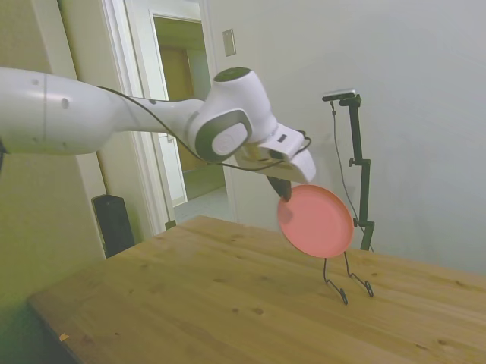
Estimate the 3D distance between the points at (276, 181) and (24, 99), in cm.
49.2
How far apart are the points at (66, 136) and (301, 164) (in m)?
0.397
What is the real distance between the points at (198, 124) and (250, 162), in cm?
20.7
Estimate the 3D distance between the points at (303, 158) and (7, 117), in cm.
46.0
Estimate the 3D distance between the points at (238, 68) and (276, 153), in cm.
17.0
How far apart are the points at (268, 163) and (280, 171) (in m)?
0.033
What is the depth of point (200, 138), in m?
0.508
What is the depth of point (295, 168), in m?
0.601
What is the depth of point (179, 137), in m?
0.596
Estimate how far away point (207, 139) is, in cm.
50.6
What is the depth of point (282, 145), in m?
0.573
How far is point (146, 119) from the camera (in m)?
0.554
